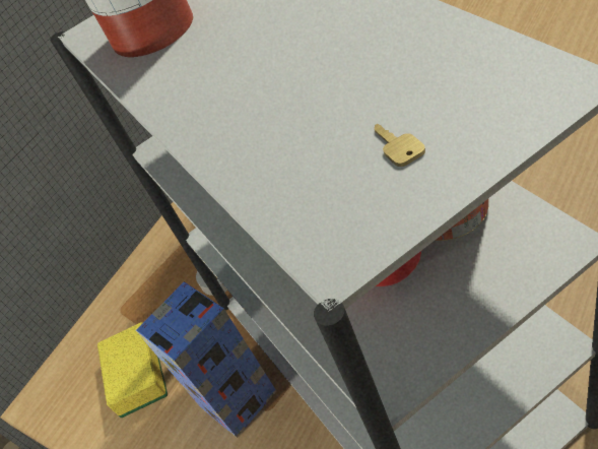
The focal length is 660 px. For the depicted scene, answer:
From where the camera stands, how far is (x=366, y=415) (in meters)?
0.402

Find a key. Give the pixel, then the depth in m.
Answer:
[400, 146], 0.393 m

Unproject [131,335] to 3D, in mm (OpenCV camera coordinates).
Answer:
(-230, 153, 908)

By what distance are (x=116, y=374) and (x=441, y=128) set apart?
629 millimetres

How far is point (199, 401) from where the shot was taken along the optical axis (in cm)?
80.0

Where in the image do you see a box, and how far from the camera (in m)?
(208, 358), 0.710 m

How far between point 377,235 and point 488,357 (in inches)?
12.37

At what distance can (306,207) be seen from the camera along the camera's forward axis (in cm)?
38.6

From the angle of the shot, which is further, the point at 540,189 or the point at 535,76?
the point at 540,189

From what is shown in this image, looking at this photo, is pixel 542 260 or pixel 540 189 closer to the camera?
pixel 542 260

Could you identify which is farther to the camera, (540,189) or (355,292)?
(540,189)

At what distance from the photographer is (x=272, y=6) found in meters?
0.550

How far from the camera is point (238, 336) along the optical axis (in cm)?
73.4

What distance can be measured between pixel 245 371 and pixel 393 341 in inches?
12.76

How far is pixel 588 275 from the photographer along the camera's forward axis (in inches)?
32.33

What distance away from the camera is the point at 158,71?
1.747 feet

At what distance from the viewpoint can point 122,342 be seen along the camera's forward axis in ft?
2.968

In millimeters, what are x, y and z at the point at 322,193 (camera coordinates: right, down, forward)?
(14, -18, 390)

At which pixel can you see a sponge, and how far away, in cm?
[130, 372], 86.8 cm

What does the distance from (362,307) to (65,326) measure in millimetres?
925
